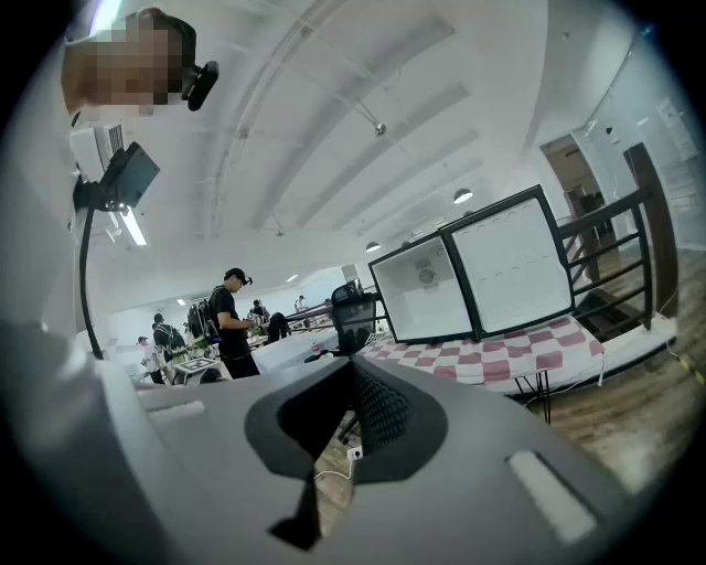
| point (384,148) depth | 305 centimeters |
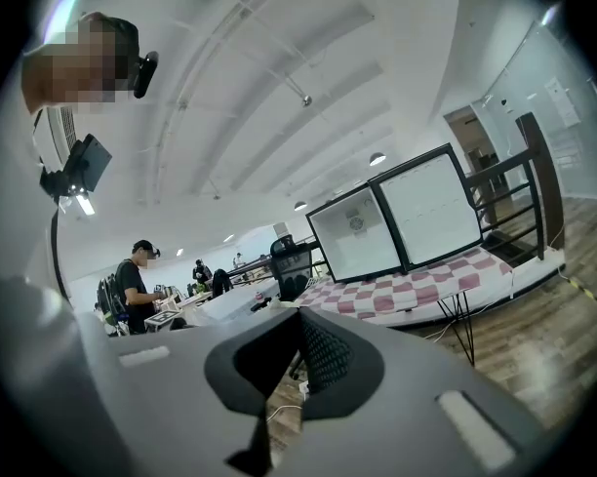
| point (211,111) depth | 194 centimeters |
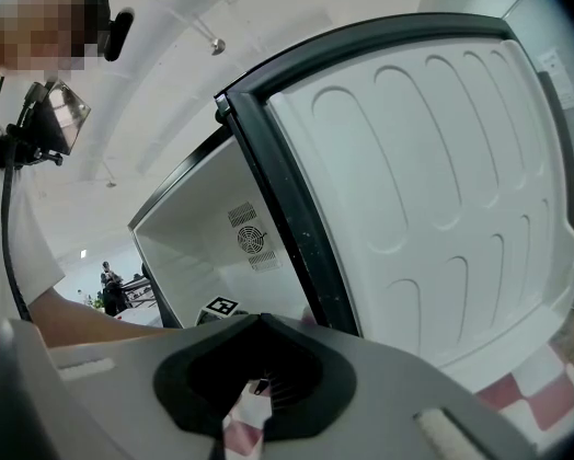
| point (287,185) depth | 14 centimeters |
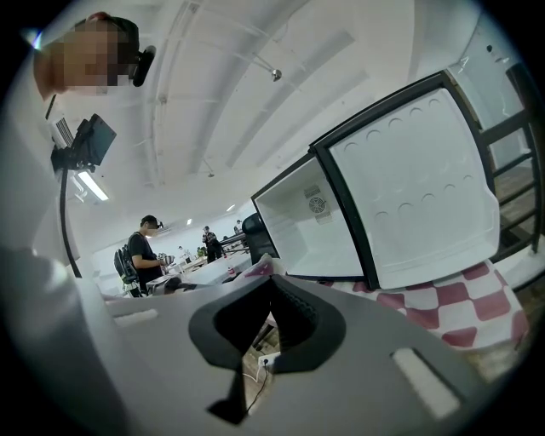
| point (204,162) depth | 369 centimeters |
